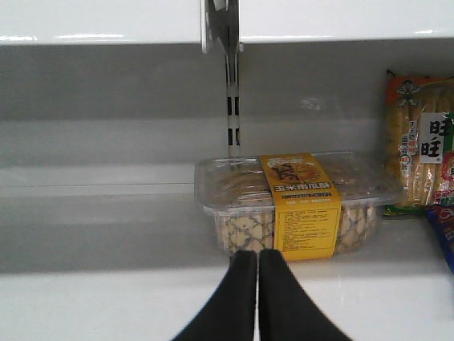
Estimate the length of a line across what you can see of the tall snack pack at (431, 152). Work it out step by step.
Real size ≈ 17.6 cm
Endpoints: (430, 205), (433, 77)
Size in the image = √((433 - 430)² + (205 - 77)²) = 128 px
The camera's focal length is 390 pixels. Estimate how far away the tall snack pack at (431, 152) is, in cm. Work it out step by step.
Depth = focal length · real size / size in the image = 390 · 17.6 / 128 = 53.6 cm
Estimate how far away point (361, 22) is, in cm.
19.6
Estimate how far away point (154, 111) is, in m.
0.59
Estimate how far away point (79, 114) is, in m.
0.59
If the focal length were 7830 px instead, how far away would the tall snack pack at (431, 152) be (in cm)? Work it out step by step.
Depth = focal length · real size / size in the image = 7830 · 17.6 / 128 = 1076.6 cm
